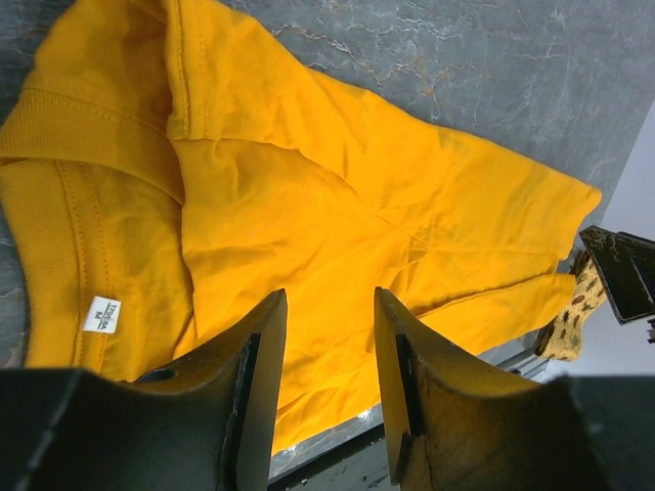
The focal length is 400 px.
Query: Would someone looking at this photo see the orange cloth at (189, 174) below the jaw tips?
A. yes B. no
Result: B
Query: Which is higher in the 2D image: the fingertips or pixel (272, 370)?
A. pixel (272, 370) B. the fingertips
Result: B
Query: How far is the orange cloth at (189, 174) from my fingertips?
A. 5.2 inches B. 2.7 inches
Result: B
